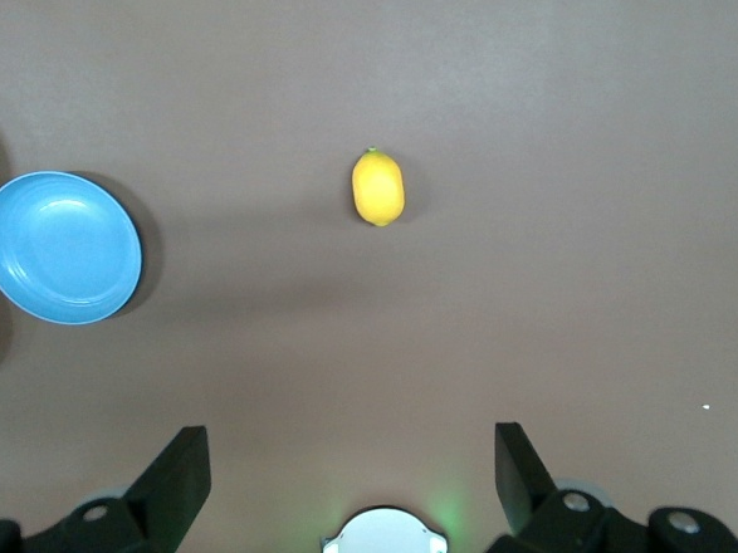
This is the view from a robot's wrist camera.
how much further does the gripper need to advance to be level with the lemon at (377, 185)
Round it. In the gripper's forward direction, the gap from the tips to the lemon at (377, 185) measures 40 cm.
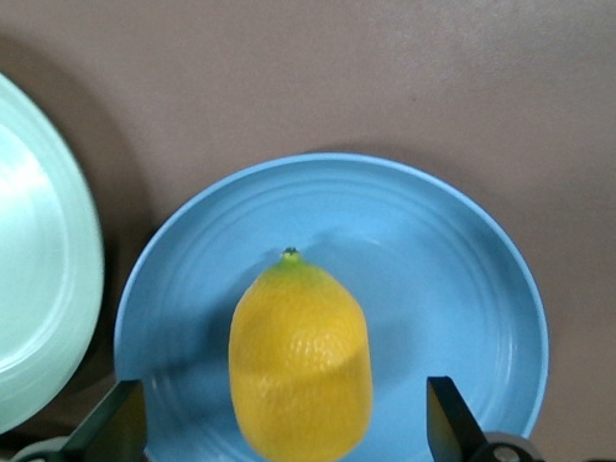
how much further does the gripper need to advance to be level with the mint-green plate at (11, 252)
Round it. In the gripper's forward direction, the gap from the tips to the mint-green plate at (11, 252) measures 7 cm.
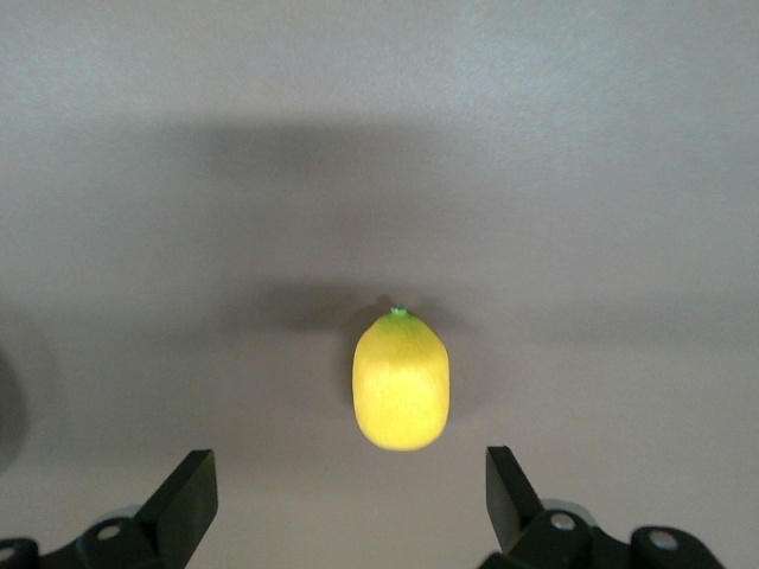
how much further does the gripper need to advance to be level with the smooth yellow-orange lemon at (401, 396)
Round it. In the gripper's forward direction, the gap from the tips to the smooth yellow-orange lemon at (401, 396) measures 9 cm.
